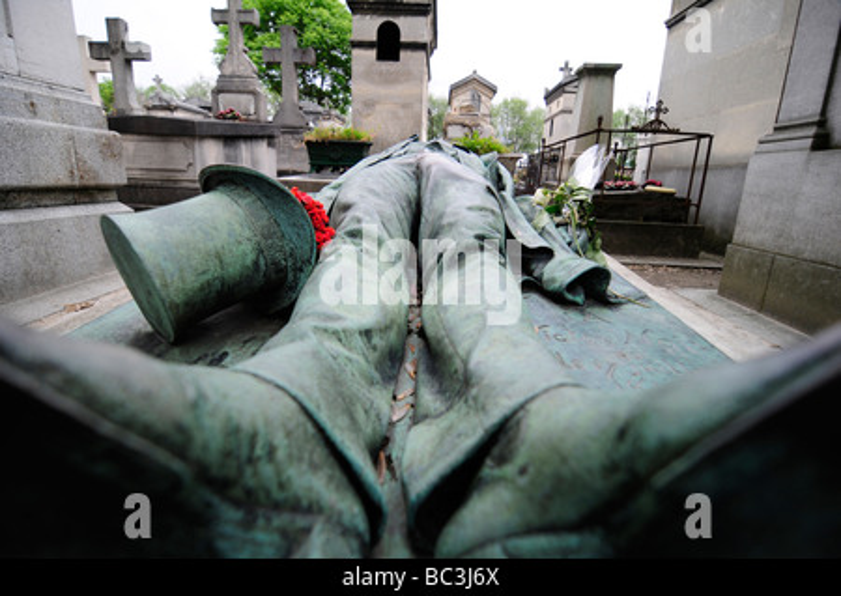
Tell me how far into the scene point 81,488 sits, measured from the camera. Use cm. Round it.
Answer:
28 cm
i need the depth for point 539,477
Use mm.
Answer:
327 mm
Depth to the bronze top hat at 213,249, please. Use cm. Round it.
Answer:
46 cm
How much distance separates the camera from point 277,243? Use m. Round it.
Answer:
0.51 m
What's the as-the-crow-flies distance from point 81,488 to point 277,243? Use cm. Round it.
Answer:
28 cm
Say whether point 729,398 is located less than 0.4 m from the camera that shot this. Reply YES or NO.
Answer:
YES
